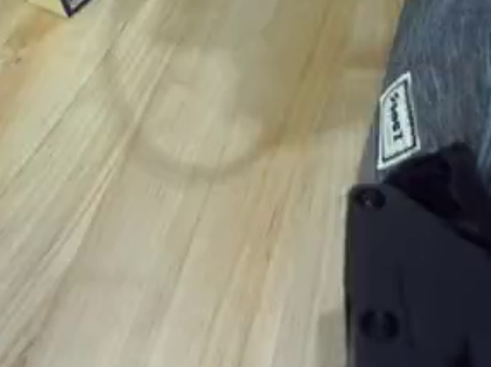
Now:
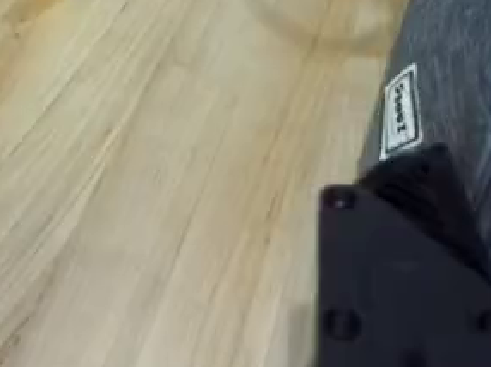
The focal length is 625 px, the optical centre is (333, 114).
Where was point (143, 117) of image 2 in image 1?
[143, 136]
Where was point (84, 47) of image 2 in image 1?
[84, 69]
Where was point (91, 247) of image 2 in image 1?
[95, 268]
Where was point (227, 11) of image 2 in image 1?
[224, 28]
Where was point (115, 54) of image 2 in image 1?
[115, 75]
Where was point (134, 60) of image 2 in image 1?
[133, 81]
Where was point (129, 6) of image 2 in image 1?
[127, 27]
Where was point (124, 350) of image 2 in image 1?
out of view
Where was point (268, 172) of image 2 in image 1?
[268, 186]
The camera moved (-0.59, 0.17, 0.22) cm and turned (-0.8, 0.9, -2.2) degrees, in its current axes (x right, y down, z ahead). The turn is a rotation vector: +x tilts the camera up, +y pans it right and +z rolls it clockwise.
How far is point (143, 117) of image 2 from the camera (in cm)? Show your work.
In image 1: (143, 136)
Lens distortion: small
Without the rotation = (143, 136) rotated by (0.8, -0.9, 2.2) degrees = (132, 120)
Shift in x = 132 - 143 = -11 px
Pixels from centre = 132 - 333 = -201 px
Depth = (focal length · move right - pixels from centre · move ahead) / shift = (625 · (-0.59) - (-201) · 0.22) / (-11) = (-368.75 - (-44.22)) / (-11) = -324.53 / (-11) = 29.5 cm
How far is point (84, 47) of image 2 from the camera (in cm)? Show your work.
In image 1: (84, 69)
Lens distortion: small
Without the rotation = (84, 69) rotated by (0.8, -0.9, 2.2) degrees = (74, 50)
Shift in x = 74 - 84 = -10 px
Pixels from centre = 74 - 333 = -259 px
Depth = (focal length · move right - pixels from centre · move ahead) / shift = (625 · (-0.59) - (-259) · 0.22) / (-10) = (-368.75 - (-56.98)) / (-10) = -311.77 / (-10) = 31.2 cm
